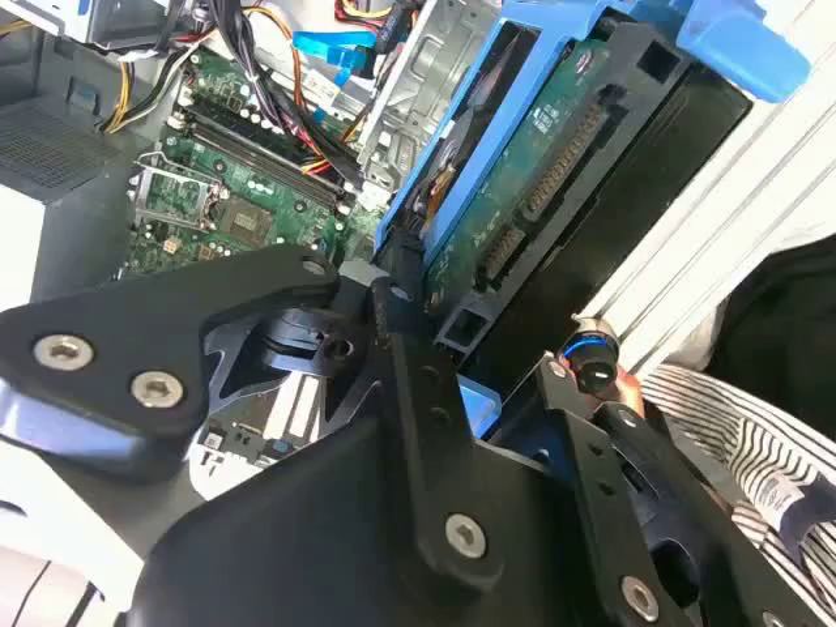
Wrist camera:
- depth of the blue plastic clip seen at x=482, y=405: 121 mm
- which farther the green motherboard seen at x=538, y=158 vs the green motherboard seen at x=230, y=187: The green motherboard seen at x=230, y=187
